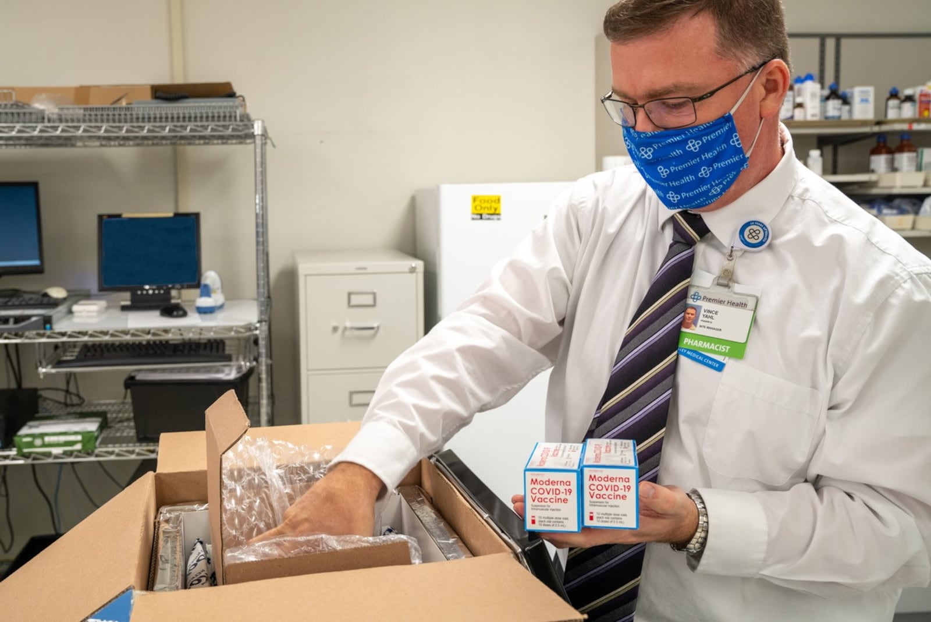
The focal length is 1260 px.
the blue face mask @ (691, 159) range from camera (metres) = 1.47
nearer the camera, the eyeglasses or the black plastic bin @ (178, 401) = eyeglasses
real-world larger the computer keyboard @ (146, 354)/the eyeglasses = computer keyboard
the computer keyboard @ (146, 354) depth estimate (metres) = 2.84
